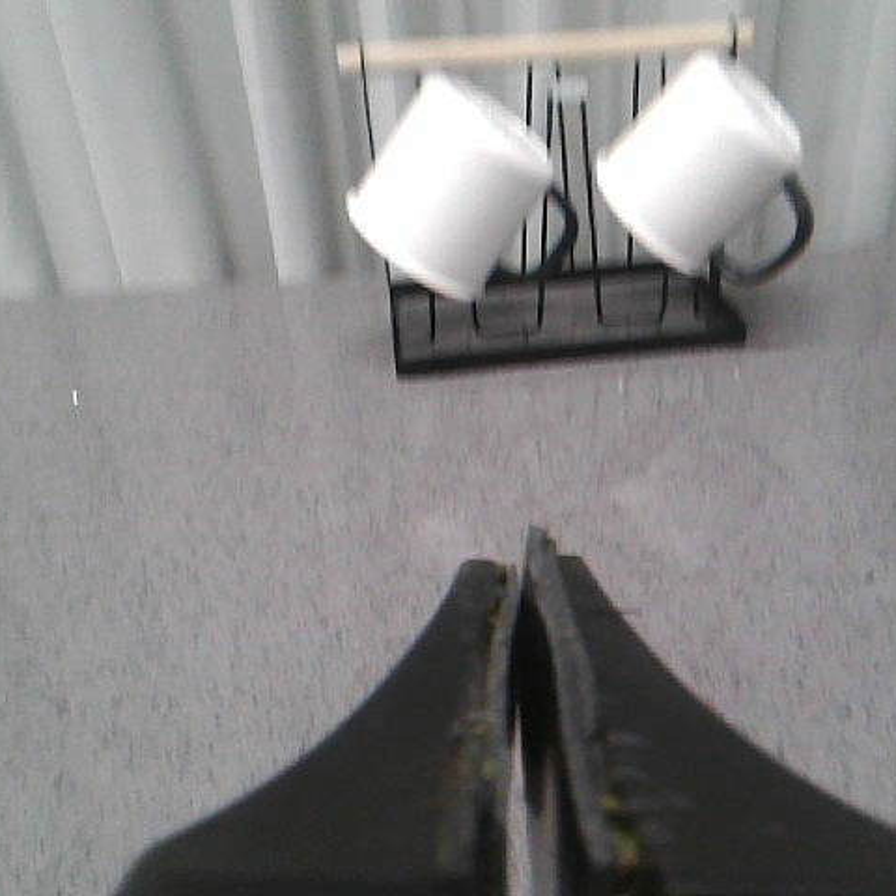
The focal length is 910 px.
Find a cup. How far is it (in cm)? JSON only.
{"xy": [710, 150], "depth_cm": 49.9}
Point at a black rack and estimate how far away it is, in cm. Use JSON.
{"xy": [585, 308], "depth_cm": 64.1}
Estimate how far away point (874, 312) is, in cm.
62.8
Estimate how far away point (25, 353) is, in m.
0.63
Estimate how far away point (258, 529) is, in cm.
43.9
